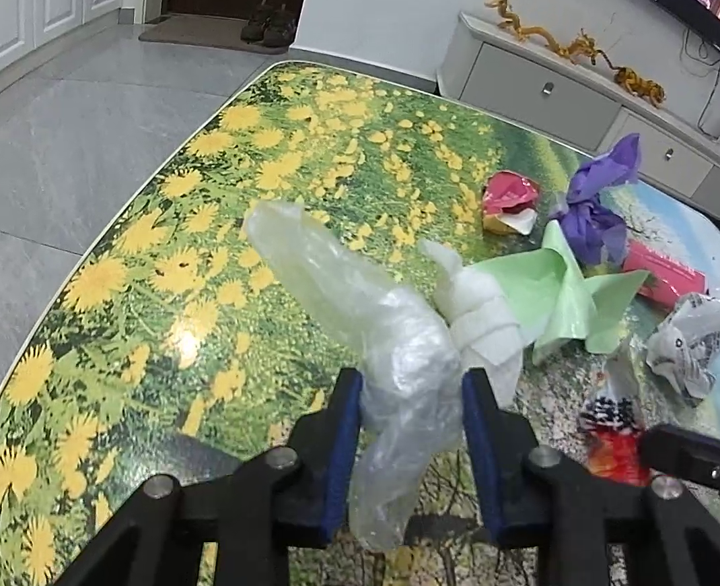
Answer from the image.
Tell me which of the spot at (354, 57) and the spot at (197, 324) is more distant from the lens. The more distant is the spot at (354, 57).
Estimate how far from the lens the spot at (468, 211) is. It's about 0.265 metres away.
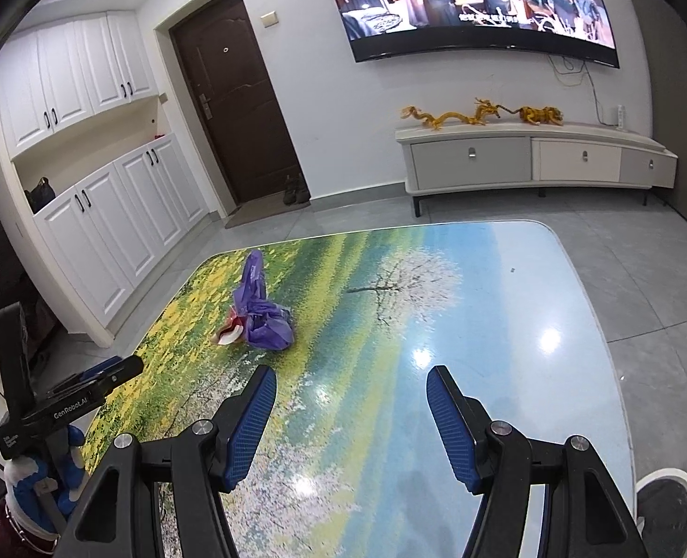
Tell me which of the spot at (258, 231) and the spot at (451, 303) is more distant from the lens. The more distant is the spot at (258, 231).
Estimate how far from the lens the spot at (364, 374) is. It's about 0.225 metres away.
